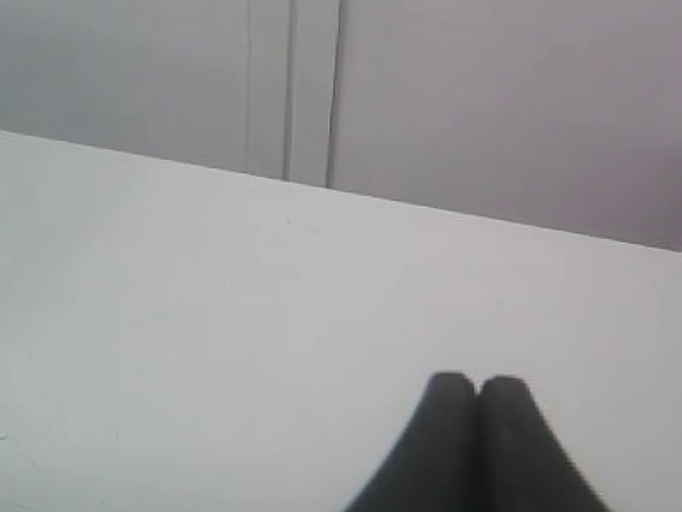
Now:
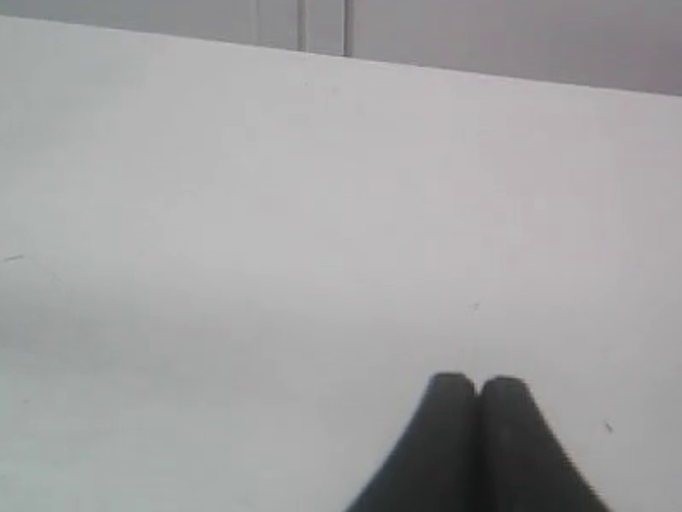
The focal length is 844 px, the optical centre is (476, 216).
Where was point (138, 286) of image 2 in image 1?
[112, 474]
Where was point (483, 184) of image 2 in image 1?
[447, 350]
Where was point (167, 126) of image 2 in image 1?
[149, 275]
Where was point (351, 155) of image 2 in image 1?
[323, 312]
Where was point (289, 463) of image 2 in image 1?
out of view
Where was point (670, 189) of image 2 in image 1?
[624, 359]
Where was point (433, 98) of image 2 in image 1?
[407, 242]
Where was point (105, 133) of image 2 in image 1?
[89, 283]
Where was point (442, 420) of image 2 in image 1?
on the gripper
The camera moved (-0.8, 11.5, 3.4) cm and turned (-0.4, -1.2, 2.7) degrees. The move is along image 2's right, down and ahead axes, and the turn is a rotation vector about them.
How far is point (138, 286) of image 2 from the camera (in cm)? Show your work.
In image 1: (112, 474)
Lens distortion: small
Without the rotation = (112, 474) rotated by (0.4, 1.2, -2.7) degrees = (146, 482)
Shift in y = 482 - 286 = 196 px
Pixels from centre = 482 - 216 = 266 px
Depth = (focal length * move down - pixels from centre * move ahead) / shift = (844 * 11.5 - 266 * 3.4) / 196 = (9706 - 904.4) / 196 = 8801.6 / 196 = 44.9 cm
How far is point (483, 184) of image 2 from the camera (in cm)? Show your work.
In image 1: (447, 350)
Lens distortion: small
Without the rotation = (447, 350) rotated by (0.4, 1.2, -2.7) degrees = (471, 345)
Shift in y = 345 - 184 = 161 px
Pixels from centre = 345 - 216 = 129 px
Depth = (focal length * move down - pixels from centre * move ahead) / shift = (844 * 11.5 - 129 * 3.4) / 161 = (9706 - 438.6) / 161 = 9267.4 / 161 = 57.6 cm
